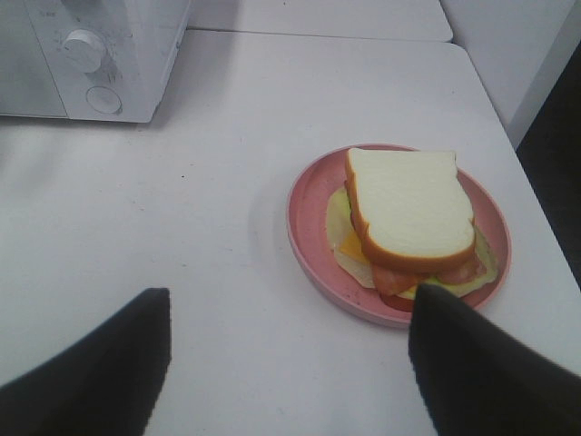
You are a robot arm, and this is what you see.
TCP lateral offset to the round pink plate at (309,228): Right by 24 mm.
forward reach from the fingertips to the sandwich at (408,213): 264 mm.
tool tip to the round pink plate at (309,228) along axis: 296 mm.
